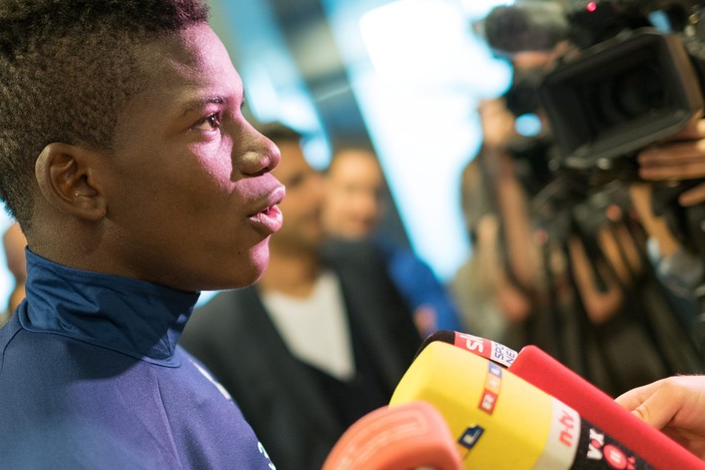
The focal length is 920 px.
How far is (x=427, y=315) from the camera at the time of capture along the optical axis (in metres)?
2.94

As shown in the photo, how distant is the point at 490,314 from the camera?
3164 millimetres

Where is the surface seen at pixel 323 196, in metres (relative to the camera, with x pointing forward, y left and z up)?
(3.08, 0.10, 0.13)

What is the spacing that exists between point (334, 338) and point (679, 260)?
112 centimetres

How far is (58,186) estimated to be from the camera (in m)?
0.97

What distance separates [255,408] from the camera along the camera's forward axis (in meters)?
2.48

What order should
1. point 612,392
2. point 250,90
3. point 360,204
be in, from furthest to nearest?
point 250,90 > point 360,204 > point 612,392

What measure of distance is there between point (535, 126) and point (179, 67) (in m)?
2.30

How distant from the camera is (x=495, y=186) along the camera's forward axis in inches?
124

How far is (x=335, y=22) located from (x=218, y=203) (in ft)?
11.6

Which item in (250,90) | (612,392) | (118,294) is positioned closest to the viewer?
(118,294)

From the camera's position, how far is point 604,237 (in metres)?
2.50

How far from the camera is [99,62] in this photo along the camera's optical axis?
96 cm

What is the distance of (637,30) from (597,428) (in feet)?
2.95

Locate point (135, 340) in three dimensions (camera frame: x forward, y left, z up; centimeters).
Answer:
(101, 24, -11)

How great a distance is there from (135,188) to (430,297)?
6.82ft

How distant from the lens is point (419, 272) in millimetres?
2985

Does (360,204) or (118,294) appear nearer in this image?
(118,294)

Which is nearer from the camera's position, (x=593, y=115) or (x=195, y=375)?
(x=195, y=375)

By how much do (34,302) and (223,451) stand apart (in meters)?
0.27

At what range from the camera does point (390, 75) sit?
431cm

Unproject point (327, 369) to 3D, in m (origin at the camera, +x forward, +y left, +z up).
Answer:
(2.58, 0.07, -0.37)

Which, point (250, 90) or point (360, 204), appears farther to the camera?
point (250, 90)
